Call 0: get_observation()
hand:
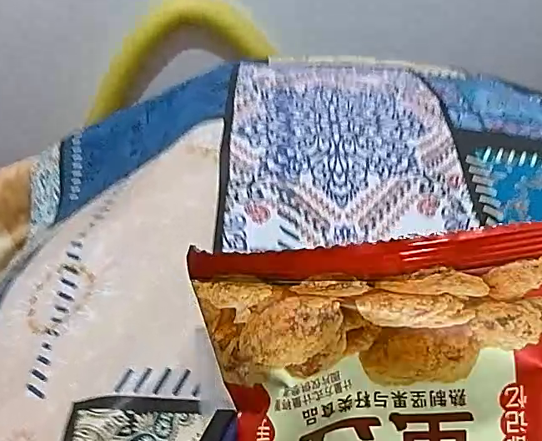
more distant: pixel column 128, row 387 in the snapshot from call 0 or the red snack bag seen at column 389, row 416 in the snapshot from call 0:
pixel column 128, row 387 in the snapshot from call 0
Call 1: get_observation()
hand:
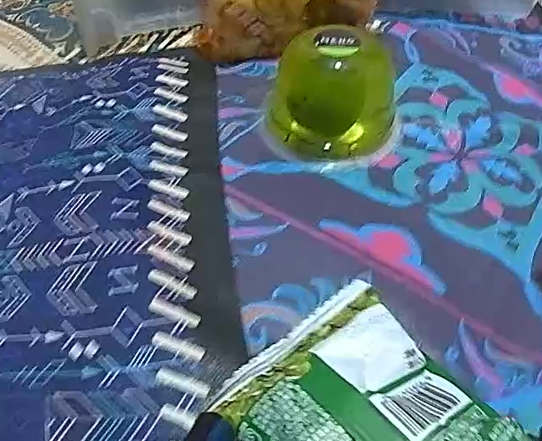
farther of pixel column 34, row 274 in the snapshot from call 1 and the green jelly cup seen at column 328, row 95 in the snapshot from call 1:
the green jelly cup seen at column 328, row 95 in the snapshot from call 1
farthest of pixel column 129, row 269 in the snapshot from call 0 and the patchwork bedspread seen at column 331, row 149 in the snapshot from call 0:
the patchwork bedspread seen at column 331, row 149 in the snapshot from call 0
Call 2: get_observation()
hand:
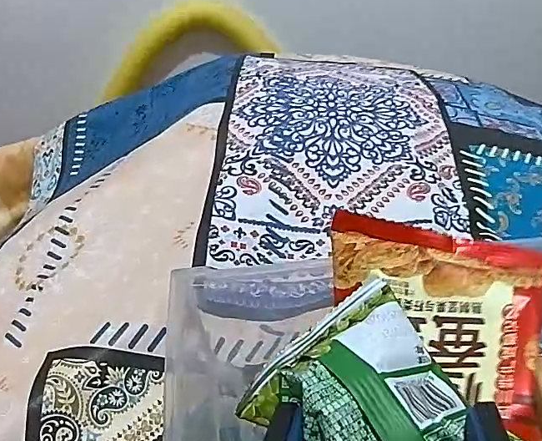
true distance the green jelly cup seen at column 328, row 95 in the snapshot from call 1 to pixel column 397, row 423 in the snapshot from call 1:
112 mm
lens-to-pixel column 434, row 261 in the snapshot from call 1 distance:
155 mm
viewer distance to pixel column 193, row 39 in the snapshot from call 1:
233 mm
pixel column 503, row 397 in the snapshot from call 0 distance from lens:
84 mm
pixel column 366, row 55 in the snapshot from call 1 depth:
172 mm
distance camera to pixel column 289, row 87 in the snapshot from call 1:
180 mm
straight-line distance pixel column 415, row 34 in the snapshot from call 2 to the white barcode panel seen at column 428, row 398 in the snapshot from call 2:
1184 mm
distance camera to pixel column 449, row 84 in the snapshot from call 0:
445 mm
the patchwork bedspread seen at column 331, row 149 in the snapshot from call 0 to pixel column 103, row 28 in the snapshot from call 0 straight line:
961 mm
